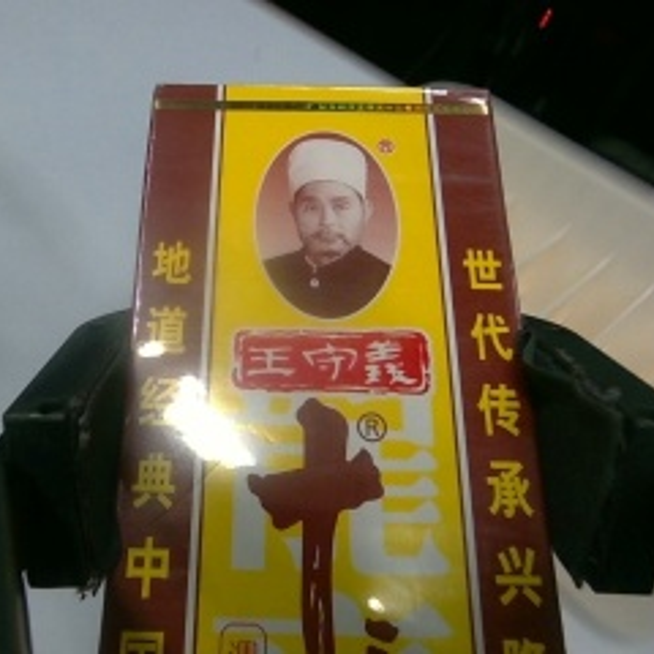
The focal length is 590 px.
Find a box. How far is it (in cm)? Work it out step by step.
Location: (333, 500)
Opposite edges: (134, 369), (519, 369)
Size in pixels = 519 − 134 = 385 px
Actual size ≈ 4.8 cm
Depth = focal length × actual size / size in pixels = 590 × 4.8 / 385 = 7.4 cm
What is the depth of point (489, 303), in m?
0.078
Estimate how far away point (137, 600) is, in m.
0.067
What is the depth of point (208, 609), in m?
0.065
